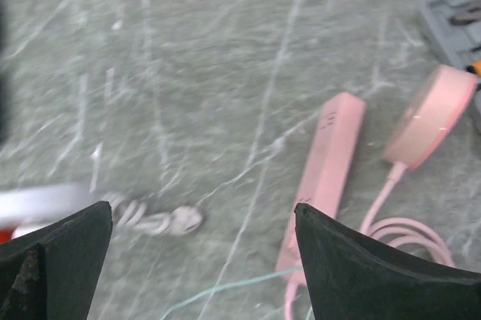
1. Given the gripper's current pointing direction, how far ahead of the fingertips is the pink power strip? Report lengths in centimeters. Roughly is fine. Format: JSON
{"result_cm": 16}
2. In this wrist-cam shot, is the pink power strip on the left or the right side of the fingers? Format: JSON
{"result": "right"}
